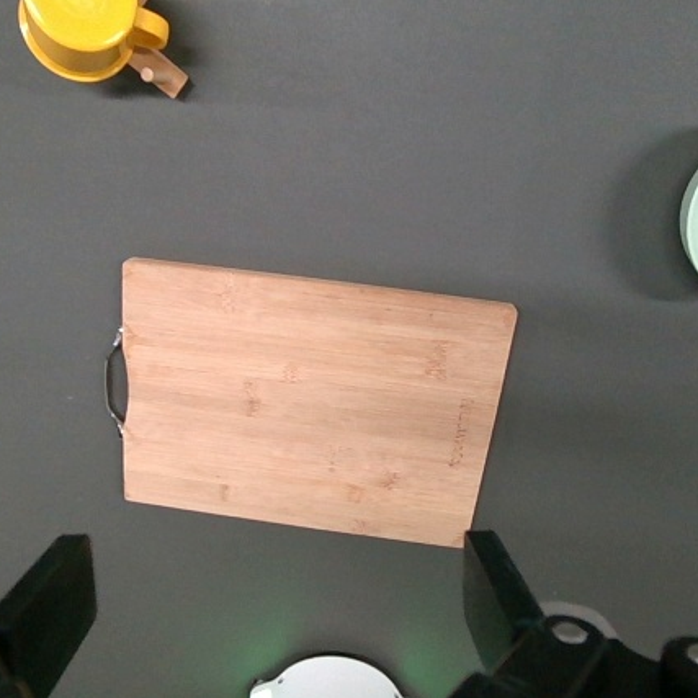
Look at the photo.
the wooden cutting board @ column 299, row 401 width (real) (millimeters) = 323
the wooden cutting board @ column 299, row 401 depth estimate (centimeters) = 55.7
